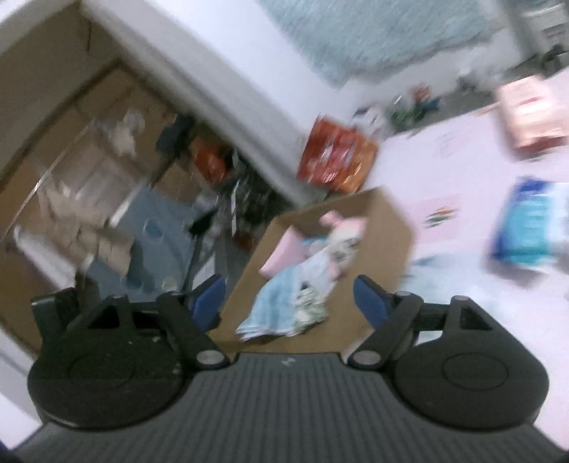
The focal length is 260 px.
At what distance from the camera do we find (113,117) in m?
2.357

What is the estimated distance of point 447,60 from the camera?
1.074m

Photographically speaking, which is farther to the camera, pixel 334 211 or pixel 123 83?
pixel 123 83

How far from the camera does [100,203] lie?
2338 mm

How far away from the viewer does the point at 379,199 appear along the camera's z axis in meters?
0.396

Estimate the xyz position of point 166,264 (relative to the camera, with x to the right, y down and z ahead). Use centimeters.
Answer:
(-132.4, 39.3, 259.1)

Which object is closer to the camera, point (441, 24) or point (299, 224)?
point (299, 224)

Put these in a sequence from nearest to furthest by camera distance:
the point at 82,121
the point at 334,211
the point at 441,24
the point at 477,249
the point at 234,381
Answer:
the point at 234,381 → the point at 477,249 → the point at 334,211 → the point at 441,24 → the point at 82,121

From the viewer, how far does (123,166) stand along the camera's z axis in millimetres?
2467

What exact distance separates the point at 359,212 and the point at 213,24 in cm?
165.3

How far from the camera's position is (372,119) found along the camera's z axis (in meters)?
1.651

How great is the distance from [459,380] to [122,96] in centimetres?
349.1

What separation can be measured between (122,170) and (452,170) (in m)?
3.000

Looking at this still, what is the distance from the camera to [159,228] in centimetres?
259.0

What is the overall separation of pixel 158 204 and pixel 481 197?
111.87 inches

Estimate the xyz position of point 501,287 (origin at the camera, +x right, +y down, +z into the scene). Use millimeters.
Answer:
(306, 87, 292)

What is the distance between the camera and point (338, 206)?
521 mm
